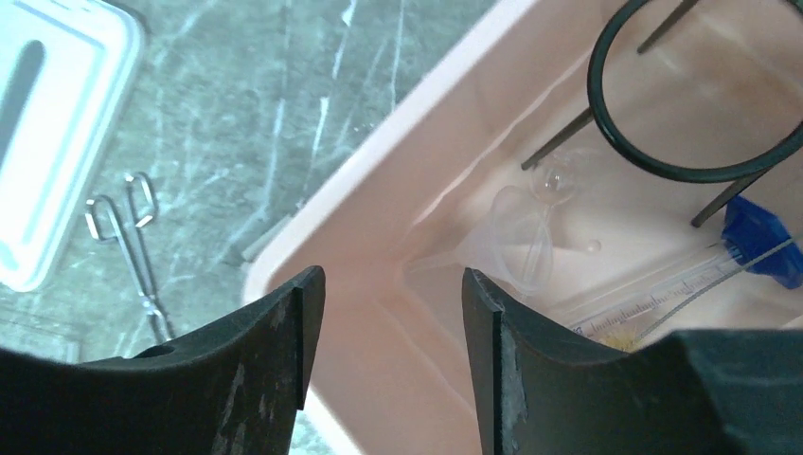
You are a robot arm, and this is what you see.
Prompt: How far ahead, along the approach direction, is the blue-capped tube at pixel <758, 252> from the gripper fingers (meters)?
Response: 0.05 meters

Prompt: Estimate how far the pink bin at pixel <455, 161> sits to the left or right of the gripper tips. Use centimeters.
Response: right: 3 centimeters

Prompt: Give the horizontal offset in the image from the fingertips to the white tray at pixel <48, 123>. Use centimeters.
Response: left: 35 centimeters

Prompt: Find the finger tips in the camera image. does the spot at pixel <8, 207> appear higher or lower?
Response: higher

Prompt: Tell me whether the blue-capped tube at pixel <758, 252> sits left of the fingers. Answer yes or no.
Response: no

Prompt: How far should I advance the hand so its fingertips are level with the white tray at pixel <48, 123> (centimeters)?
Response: 25 centimeters

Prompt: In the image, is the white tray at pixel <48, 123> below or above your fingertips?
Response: above

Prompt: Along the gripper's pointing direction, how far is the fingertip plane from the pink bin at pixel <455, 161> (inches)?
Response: 4 inches

